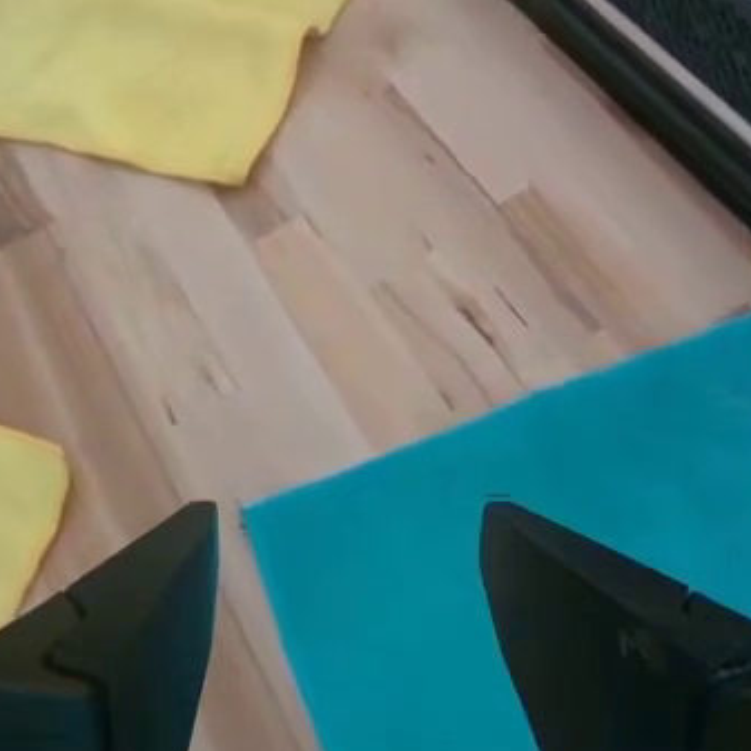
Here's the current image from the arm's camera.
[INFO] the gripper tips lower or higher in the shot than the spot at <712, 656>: Higher.
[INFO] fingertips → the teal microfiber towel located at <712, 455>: 28.8 centimetres.
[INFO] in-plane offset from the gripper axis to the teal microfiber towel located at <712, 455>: 18.6 centimetres right, then 8.2 centimetres down.
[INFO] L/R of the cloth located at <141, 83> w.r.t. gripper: Left.
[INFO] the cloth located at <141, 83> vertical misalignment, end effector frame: 8.6 centimetres up.
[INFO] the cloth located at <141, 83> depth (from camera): 47.3 centimetres.
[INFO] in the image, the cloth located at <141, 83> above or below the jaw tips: Above.
